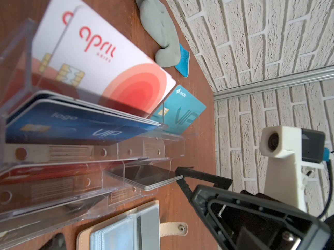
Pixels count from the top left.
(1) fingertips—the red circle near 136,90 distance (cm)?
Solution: 8.5 cm.
